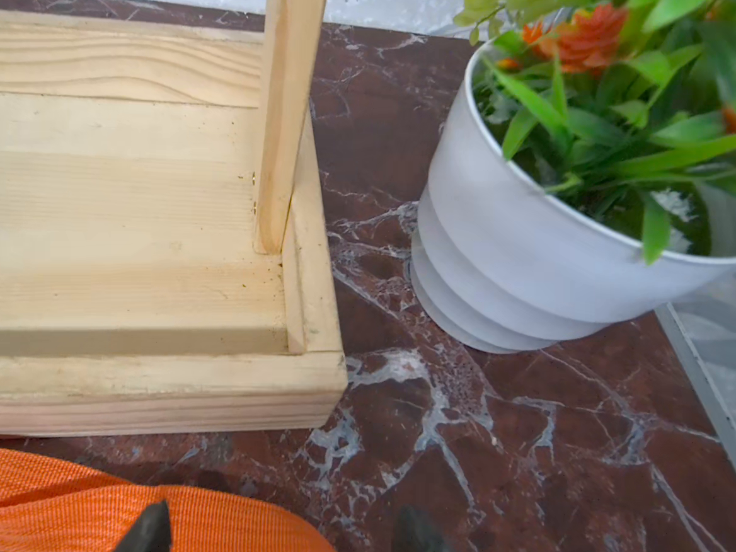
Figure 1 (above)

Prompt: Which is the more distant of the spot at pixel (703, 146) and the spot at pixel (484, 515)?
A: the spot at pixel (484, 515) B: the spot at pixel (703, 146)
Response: A

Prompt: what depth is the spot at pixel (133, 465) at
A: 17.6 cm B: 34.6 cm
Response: A

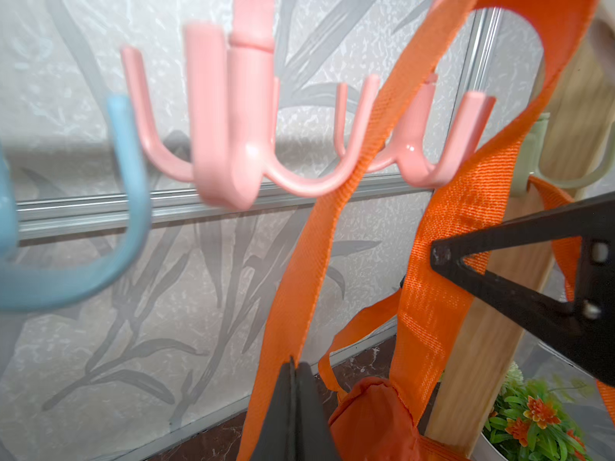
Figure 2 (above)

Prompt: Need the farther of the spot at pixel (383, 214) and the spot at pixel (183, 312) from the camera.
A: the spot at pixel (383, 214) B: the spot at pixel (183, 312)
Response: A

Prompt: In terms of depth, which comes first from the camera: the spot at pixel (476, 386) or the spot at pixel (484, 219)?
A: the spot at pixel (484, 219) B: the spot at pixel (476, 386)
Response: A

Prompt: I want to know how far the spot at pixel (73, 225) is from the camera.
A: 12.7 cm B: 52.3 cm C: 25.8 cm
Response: C

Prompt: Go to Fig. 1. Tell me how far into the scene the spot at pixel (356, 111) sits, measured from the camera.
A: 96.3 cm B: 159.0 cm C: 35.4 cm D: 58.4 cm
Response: C

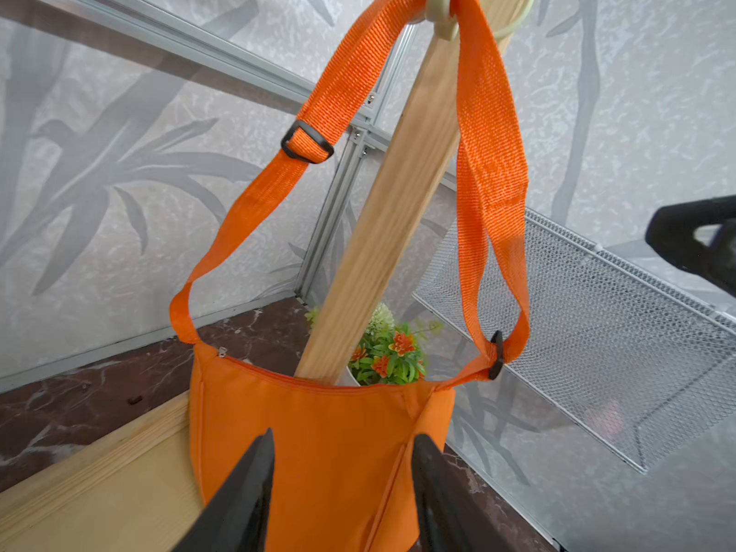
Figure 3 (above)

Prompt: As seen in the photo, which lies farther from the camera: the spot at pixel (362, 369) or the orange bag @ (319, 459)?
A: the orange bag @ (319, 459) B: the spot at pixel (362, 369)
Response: B

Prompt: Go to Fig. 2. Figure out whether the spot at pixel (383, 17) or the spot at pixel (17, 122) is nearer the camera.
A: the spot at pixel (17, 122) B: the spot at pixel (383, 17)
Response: A

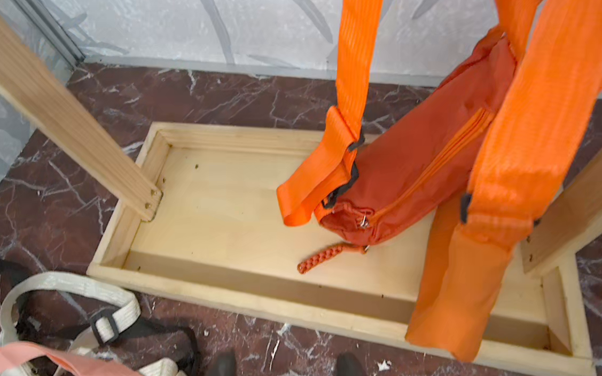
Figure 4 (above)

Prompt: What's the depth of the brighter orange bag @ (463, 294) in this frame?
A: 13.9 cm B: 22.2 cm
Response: B

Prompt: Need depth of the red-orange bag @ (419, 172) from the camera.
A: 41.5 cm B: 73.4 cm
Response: A

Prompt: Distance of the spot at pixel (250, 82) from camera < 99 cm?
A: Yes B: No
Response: A

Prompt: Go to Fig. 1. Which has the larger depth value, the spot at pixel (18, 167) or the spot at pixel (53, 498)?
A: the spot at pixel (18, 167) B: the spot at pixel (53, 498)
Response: A

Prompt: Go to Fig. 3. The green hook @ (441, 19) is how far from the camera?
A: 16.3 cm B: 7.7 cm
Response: A

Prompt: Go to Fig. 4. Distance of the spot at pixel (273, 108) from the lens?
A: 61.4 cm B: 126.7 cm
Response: A

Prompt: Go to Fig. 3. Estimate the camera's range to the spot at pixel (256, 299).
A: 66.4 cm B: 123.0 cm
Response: A

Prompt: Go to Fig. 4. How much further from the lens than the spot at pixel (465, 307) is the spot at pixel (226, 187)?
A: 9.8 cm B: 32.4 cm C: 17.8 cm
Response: B

